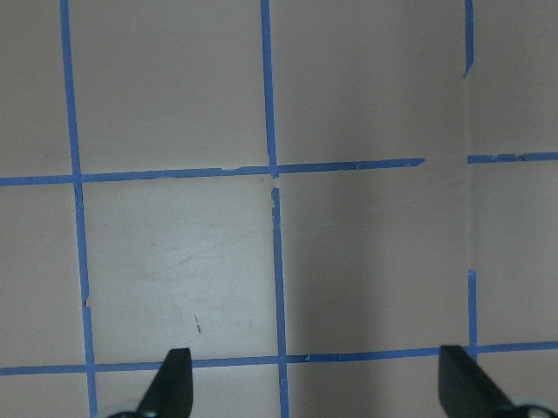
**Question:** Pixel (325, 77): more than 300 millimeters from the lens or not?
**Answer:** Yes

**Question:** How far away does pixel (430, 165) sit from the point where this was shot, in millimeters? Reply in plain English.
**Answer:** The camera sees pixel (430, 165) at a depth of 492 millimeters.

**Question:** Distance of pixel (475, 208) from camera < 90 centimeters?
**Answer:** Yes

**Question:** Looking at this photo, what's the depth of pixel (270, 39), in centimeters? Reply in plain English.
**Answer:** The range from the camera to pixel (270, 39) is 48.1 centimeters.

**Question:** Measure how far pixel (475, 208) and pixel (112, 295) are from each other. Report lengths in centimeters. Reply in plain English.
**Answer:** Between pixel (475, 208) and pixel (112, 295), the distance is 45.9 centimeters.

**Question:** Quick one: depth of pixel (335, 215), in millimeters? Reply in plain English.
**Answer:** The distance between the lens and pixel (335, 215) is 495 millimeters.

